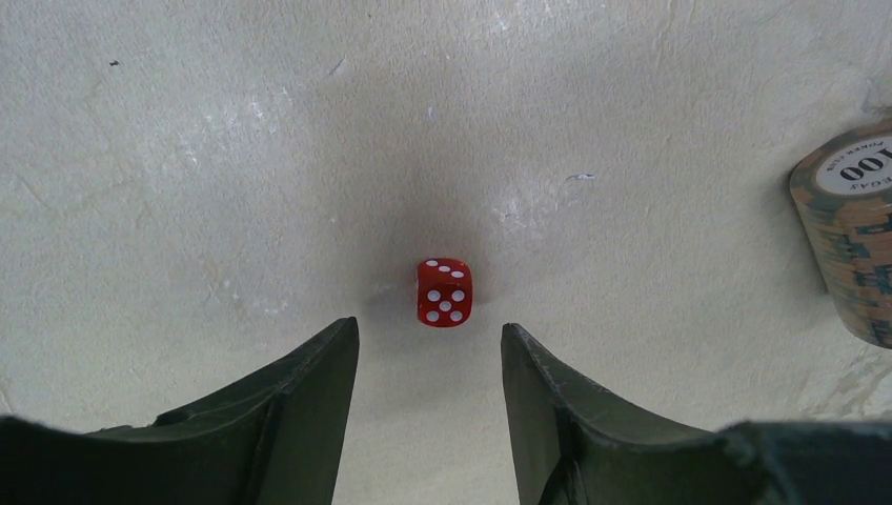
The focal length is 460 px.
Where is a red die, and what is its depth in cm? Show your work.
Position in the image: (444, 274)
Edges: (444, 259), (444, 326)
Apparent span = 326 - 259 = 67 px
Actual span ≈ 2.2 cm
Depth = focal length × actual span / apparent span = 460 × 2.2 / 67 = 15.1 cm
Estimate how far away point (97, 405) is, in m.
0.168
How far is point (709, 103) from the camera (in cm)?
14.3
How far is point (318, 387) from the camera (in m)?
0.100
